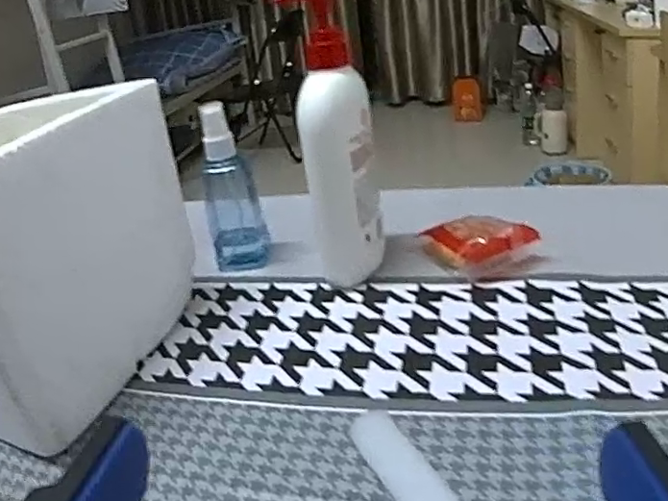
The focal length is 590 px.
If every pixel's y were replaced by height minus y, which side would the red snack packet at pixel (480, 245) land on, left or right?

right

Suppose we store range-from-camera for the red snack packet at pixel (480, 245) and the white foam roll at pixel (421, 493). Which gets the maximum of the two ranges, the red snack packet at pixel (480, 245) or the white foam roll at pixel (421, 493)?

the red snack packet

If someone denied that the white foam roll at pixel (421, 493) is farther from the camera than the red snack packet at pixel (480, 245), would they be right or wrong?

right

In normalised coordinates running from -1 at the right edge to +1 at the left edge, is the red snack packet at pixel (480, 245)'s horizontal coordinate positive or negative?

negative

